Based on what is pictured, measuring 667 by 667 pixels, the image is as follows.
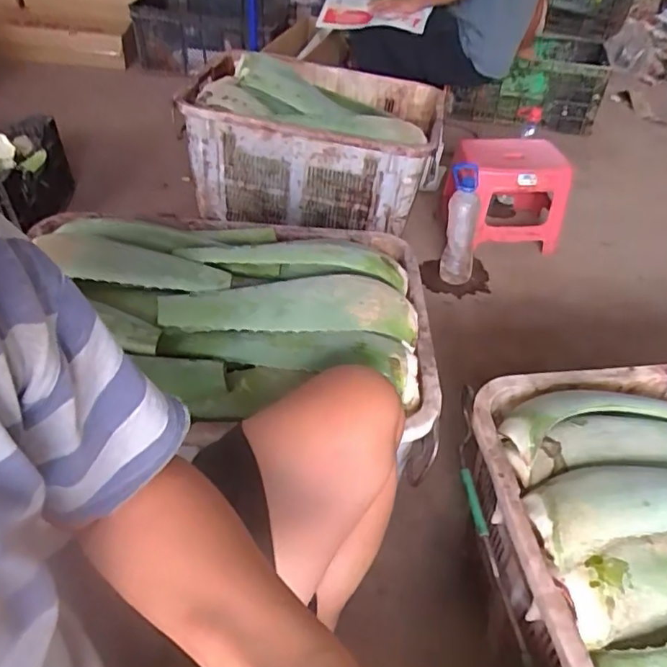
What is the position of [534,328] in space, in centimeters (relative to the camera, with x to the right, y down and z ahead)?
(53.2, -1.5, 149.3)

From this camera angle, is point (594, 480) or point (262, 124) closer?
point (594, 480)

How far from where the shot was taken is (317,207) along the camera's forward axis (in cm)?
156.0

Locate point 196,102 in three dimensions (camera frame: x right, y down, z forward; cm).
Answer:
(-35.0, -58.9, 143.2)

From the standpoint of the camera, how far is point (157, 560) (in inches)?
15.27

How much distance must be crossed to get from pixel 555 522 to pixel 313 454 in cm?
28.8

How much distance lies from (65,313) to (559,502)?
55.9cm

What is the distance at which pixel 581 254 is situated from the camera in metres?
1.734

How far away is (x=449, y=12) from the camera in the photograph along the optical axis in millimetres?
1836

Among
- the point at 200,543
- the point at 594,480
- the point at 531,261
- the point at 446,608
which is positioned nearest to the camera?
the point at 200,543

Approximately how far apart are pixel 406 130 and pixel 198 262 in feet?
2.721

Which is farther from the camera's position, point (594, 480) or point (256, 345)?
point (256, 345)

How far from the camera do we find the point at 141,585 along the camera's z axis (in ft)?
1.271

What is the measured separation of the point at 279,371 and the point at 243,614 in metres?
0.444

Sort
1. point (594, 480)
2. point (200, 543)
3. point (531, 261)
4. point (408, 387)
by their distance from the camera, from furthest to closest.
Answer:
point (531, 261) > point (408, 387) > point (594, 480) > point (200, 543)

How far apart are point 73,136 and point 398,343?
2378 mm

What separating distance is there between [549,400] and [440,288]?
841 mm

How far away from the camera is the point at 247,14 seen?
2426mm

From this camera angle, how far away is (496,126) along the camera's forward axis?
102.36 inches

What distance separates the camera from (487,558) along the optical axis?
2.503 feet

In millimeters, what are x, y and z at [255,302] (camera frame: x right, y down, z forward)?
(-111, -44, 810)

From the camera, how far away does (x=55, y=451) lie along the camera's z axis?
320 millimetres

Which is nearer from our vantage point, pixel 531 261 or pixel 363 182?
pixel 363 182
